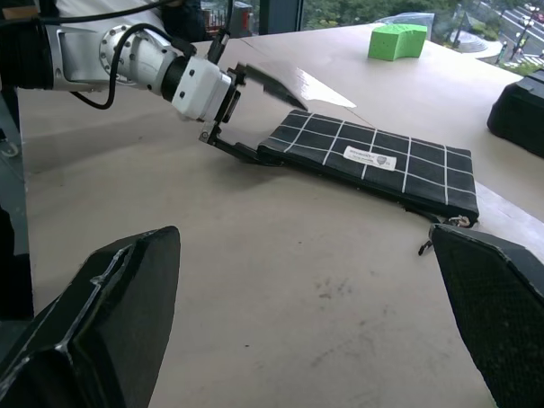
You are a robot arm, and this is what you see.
### How far away from the viewer does the spot at pixel (213, 389) sit? (Unit: centimeters)
19.2

### If I drew a straight line from the spot at pixel (277, 271) to the spot at pixel (517, 130), how long would it be? (Unit: centimeters)
34.6

### Tell me if the spot at pixel (277, 271) is farther away than the spot at pixel (413, 188). Return a boolean.
False

